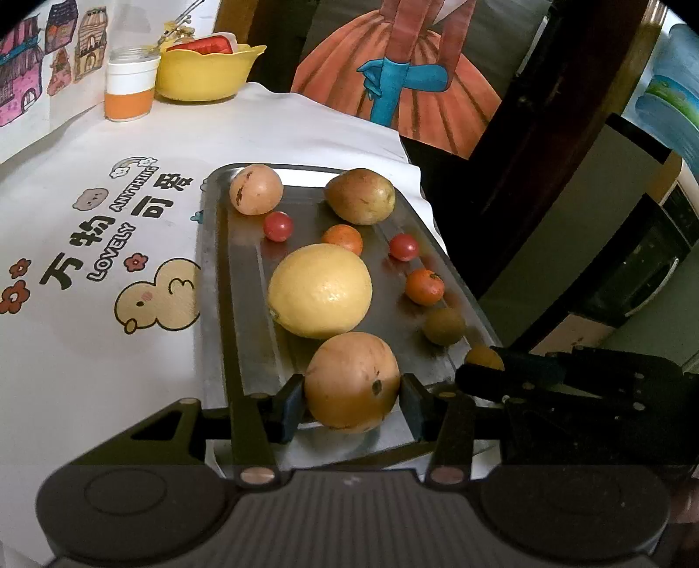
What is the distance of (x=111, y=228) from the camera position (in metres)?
0.206

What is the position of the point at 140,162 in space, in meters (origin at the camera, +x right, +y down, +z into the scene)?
(-0.233, -0.154, 0.276)

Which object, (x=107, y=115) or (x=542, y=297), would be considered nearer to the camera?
(x=107, y=115)

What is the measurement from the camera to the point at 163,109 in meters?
0.383

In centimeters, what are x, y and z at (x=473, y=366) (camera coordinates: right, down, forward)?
(7.3, 3.8, 18.3)

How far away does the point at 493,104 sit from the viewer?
799 millimetres

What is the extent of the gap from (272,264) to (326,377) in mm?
128

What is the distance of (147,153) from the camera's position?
29.1cm

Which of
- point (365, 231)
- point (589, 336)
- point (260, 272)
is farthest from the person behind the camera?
point (589, 336)

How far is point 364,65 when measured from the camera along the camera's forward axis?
71.1cm

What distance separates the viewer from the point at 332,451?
0.522ft

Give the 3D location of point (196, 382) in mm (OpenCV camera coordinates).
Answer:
(-85, 43, 159)

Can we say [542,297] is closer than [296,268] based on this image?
No

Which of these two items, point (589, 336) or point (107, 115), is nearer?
point (107, 115)

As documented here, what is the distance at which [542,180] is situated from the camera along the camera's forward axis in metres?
0.779

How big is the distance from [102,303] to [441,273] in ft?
0.881

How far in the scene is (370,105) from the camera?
31.74 inches

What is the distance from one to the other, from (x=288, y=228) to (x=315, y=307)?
10.5 cm

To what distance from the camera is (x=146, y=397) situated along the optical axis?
14.2 cm

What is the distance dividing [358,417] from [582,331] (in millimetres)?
847

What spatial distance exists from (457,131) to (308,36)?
534mm

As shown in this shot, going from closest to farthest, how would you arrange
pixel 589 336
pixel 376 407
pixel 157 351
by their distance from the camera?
pixel 376 407 → pixel 157 351 → pixel 589 336

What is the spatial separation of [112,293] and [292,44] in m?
0.830
